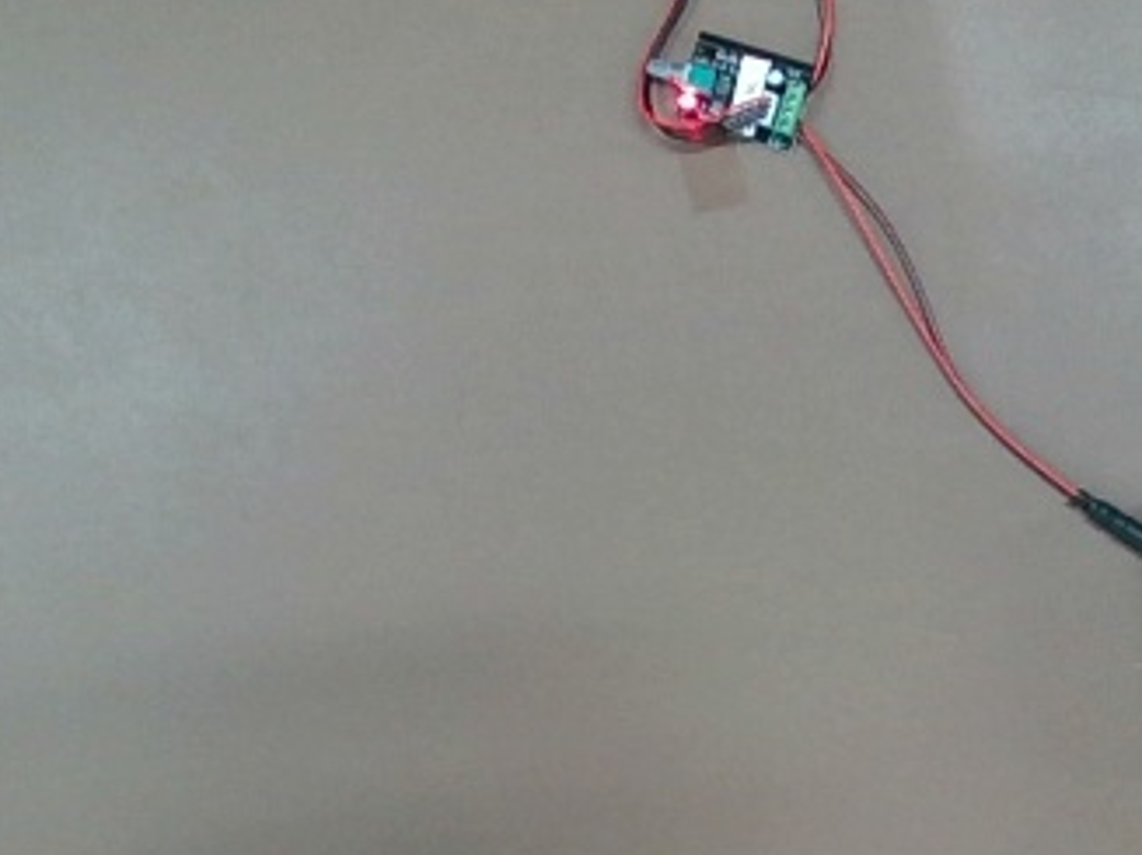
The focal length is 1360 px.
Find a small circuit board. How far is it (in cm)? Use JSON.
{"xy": [749, 92], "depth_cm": 54.2}
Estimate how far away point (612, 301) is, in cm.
57.0
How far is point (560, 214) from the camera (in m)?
0.566
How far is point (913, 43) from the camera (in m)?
0.545
